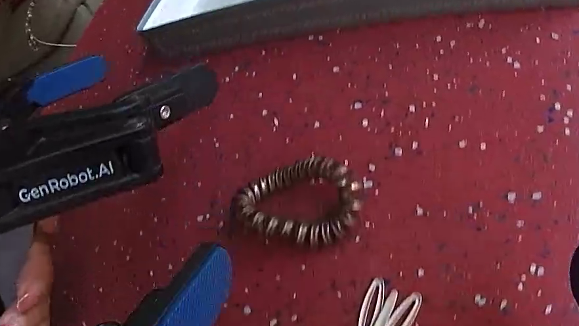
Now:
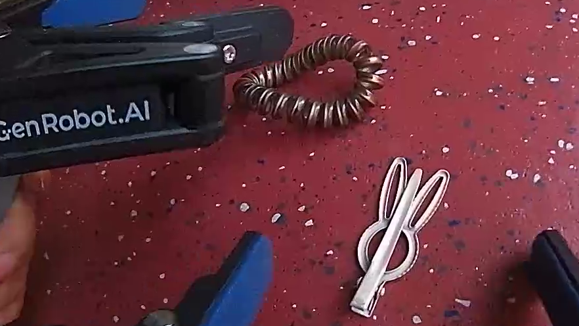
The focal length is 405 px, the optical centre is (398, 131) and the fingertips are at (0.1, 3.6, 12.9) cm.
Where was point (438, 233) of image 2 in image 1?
out of view
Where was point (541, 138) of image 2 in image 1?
[514, 262]
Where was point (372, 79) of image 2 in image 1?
[353, 205]
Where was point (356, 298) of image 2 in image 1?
out of view
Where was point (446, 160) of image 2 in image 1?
[420, 283]
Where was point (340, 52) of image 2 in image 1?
[324, 173]
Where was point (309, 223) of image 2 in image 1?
out of view
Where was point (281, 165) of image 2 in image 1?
[277, 274]
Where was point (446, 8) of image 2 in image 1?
[435, 109]
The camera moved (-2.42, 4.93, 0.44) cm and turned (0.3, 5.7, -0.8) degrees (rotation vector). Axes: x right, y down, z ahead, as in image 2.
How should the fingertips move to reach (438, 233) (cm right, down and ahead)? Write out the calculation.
Same point in image 1: out of view, so can't triangulate
Depth: about 13.0 cm
Right of the camera = (x - centre x) * depth / focal length = (438 - 398) * 13.0 / 405 = 1.3 cm
Down from the camera = (y - centre y) * depth / focal length = (233 - 131) * 13.0 / 405 = 3.3 cm
Offset = (right, down, depth) - fingertips = (1.3, 3.3, 13.0) - (0.1, 3.6, 12.9) = (1.2, -0.3, 0.1) cm
Between the fingers? yes
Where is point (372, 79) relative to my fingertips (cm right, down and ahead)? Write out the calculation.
Same point in image 1: (353, 205)
Lens distortion: small
With the camera's turn undone = (353, 205) rotated by (-0.3, -5.7, 0.8) degrees = (310, 207)
Parallax in y = 207 - 79 = 128 px
Pixels from centre = 207 - 131 = 76 px
Depth = (focal length * move down - pixels from centre * move ahead) / parallax = (405 * 4.93 - 76 * 0.44) / 128 = (1996.65 - 33.44) / 128 = 1963.21 / 128 = 15.3 cm
Right of the camera = (x - centre x) * depth / focal length = (372 - 398) * 15.3 / 405 = -1.0 cm
Down from the camera = (y - centre y) * depth / focal length = (79 - 131) * 15.3 / 405 = -2.0 cm
Offset = (right, down, depth) - fingertips = (-1.0, -2.0, 15.3) - (0.1, 3.6, 12.9) = (-1.1, -5.6, 2.4) cm
Between the fingers? no
